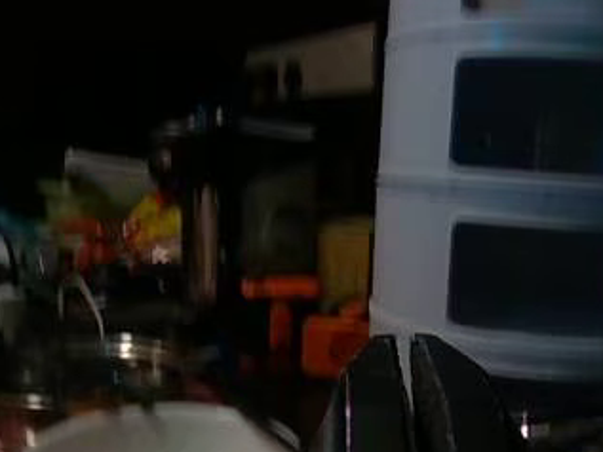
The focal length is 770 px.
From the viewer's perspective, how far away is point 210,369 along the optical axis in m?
0.646

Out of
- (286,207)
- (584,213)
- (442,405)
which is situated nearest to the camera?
(442,405)

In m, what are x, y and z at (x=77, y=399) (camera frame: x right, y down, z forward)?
(-0.150, 0.116, 0.516)

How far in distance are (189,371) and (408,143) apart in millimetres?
260

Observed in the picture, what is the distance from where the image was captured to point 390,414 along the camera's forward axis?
0.083 m

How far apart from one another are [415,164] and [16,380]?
1.152 ft

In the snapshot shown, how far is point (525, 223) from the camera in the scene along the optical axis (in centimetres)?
49.3

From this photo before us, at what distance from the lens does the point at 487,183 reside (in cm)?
49.4

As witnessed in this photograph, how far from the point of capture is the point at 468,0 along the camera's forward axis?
509 mm

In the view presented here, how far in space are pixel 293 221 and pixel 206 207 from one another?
0.102 meters

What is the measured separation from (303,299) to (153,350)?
0.209m

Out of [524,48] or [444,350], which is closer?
[444,350]

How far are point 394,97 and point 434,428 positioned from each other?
0.495 m

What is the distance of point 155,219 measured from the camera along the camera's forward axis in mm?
1275

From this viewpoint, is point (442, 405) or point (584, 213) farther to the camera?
point (584, 213)

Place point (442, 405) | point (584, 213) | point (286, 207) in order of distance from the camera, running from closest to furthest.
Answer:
point (442, 405), point (584, 213), point (286, 207)

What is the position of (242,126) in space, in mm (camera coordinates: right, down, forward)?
(-65, -114, 871)

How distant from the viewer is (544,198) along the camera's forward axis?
1.606 feet

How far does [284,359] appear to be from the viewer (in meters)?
0.812

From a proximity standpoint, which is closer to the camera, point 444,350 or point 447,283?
point 444,350

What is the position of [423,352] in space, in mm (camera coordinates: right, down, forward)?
(16, 16, 97)

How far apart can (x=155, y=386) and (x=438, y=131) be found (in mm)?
292

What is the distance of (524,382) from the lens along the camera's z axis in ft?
1.647
